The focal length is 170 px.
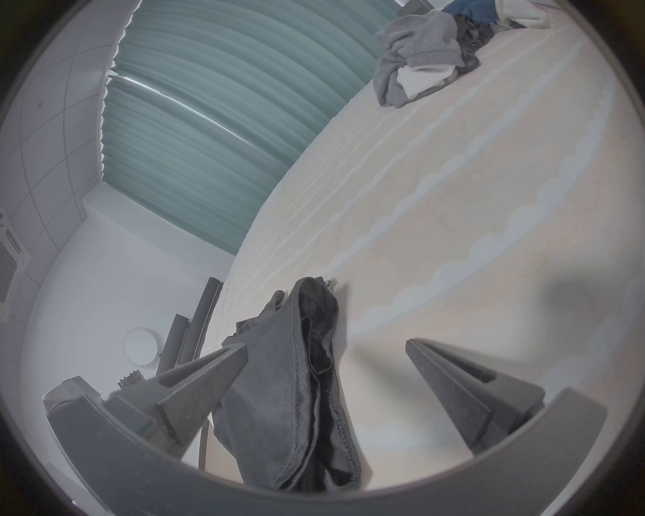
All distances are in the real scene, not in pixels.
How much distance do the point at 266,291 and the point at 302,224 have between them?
5.69 inches

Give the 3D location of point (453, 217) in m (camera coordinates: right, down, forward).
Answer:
(0.089, -0.027, 0.099)

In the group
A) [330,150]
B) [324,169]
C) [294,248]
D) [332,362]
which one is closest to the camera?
[332,362]

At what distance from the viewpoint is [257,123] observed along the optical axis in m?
1.189

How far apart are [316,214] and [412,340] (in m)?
0.249

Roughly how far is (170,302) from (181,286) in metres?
0.275

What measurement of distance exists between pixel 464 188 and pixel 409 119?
0.601 ft

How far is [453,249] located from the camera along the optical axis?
92mm

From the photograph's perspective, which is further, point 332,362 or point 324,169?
point 324,169

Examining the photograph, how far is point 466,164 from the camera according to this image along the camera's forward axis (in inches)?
3.97

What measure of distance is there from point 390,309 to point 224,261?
266.3 centimetres

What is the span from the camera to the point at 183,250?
197.9cm

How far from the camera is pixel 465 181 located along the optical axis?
99 millimetres

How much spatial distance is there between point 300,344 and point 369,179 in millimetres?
204

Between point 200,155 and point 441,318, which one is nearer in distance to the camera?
point 441,318

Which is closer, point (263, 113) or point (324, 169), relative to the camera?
point (324, 169)

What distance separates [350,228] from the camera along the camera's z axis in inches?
7.57

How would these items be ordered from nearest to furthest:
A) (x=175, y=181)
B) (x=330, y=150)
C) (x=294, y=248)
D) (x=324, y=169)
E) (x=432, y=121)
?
(x=432, y=121) < (x=294, y=248) < (x=324, y=169) < (x=330, y=150) < (x=175, y=181)

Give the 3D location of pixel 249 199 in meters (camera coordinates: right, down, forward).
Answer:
(-0.797, -0.647, 1.774)

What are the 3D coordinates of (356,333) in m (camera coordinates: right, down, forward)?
(0.026, 0.056, 0.123)

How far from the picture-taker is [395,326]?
0.102 meters

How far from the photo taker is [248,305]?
1.225 ft

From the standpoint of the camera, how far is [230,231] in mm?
2126
